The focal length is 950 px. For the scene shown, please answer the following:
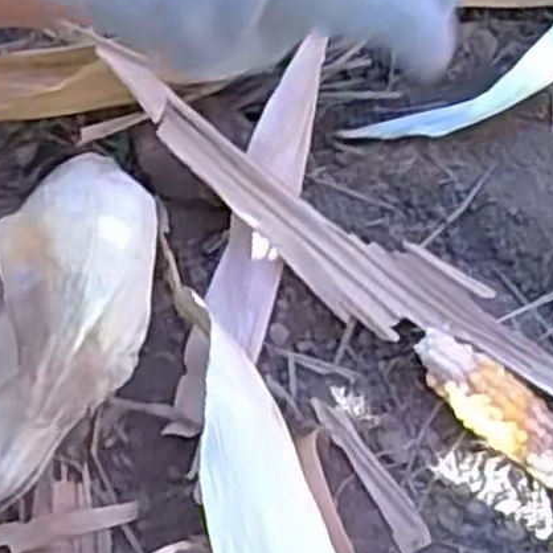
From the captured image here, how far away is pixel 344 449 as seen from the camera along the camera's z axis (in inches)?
19.67

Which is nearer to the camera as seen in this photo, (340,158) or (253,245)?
(253,245)

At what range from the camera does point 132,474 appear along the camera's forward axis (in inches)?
19.58

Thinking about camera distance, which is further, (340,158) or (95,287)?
(340,158)

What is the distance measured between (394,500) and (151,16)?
0.293 metres

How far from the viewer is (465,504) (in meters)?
0.490

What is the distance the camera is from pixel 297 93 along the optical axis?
530 millimetres

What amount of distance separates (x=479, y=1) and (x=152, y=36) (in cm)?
40.6

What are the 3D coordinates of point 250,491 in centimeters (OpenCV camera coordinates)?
(-1.2, 9.9, 44.4)

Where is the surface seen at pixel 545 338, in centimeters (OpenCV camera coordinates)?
(15.0, 3.4, 52.5)

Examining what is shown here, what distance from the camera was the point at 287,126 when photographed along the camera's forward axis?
0.534 m

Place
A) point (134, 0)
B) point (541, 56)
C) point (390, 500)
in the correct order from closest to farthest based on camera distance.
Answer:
point (134, 0) < point (390, 500) < point (541, 56)

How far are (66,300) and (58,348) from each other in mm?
27

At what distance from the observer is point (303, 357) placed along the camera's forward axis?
51.9 cm

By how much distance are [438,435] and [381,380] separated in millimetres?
42

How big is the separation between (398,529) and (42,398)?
196 mm

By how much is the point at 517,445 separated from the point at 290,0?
0.902 feet

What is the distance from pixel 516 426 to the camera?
477 millimetres

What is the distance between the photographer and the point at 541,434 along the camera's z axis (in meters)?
0.477

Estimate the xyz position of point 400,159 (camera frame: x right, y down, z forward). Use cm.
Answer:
(7.8, -7.4, 59.2)

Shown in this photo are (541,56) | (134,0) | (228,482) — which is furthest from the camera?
(541,56)

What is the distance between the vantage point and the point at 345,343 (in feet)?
1.700
